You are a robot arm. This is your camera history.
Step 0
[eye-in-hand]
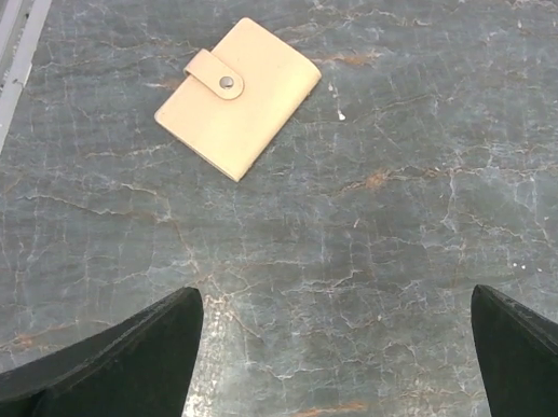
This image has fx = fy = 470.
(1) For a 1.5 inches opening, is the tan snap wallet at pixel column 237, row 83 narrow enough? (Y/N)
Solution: N
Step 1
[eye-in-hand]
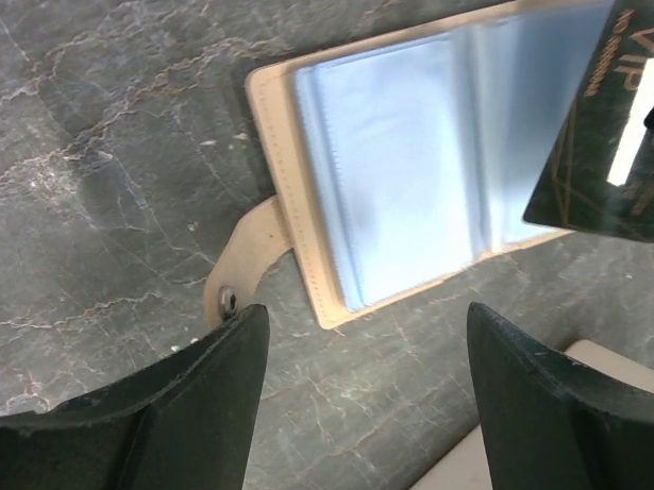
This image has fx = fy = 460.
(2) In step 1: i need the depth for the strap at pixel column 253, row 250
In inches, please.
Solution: Its depth is about 6.5 inches.
